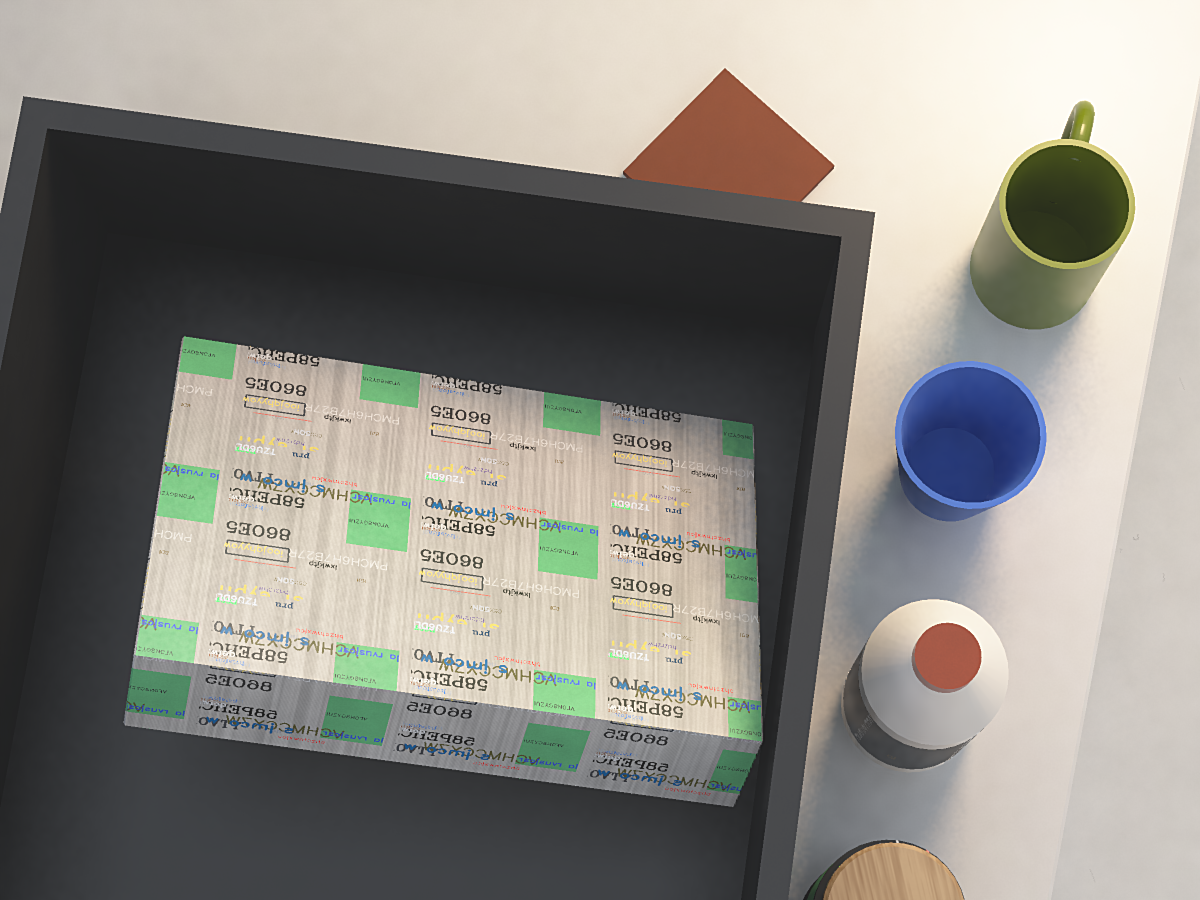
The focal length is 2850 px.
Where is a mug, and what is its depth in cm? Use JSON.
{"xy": [1057, 224], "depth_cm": 148.8}
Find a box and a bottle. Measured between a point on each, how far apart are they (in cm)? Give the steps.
Box: pixel (452, 576), depth ≈ 131.5 cm
Bottle: pixel (924, 685), depth ≈ 128.3 cm
Gap across the image ≈ 21.9 cm
Depth gap = 131.5 - 128.3 = 3.2 cm
Straight-line distance = √(gap across the image² + depth gap²) = √(21.9² + 3.2²) = 22.1 cm
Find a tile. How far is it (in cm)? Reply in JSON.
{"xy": [732, 148], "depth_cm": 149.5}
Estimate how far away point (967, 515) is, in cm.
141.7
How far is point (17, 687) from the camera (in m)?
1.425
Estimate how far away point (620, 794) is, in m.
1.425
